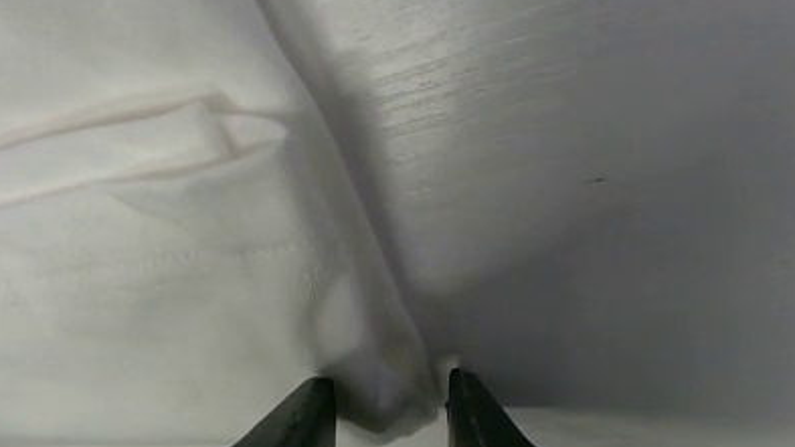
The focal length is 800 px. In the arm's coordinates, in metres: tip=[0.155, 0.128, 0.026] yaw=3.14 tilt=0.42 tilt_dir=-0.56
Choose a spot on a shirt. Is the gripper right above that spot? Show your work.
Shirt: pixel (13, 245)
Where the gripper would land: (392, 388)
Gap right in the image: about -0.076 m
Gap up in the image: about 0.019 m
Image right, in the arm's axes = (cos(yaw), sin(yaw)) = (cos(3.14), sin(3.14)) = (-1.000, 0.002)
Image up, in the arm's axes = (-sin(yaw), cos(yaw)) = (-0.002, -1.000)
Move = gap right * image right + gap up * image up = -0.076 * (-1.000, 0.002) + 0.019 * (-0.002, -1.000) = (0.076, -0.019) m
New position = tip + move = (0.155, 0.128) + (0.076, -0.019) = (0.231, 0.109) m
Length of the move = sqrt(0.076^2 + (-0.019)^2) = 0.078 m
Lined up (within 0.02 m)? 0.078 >= 0.02, so no
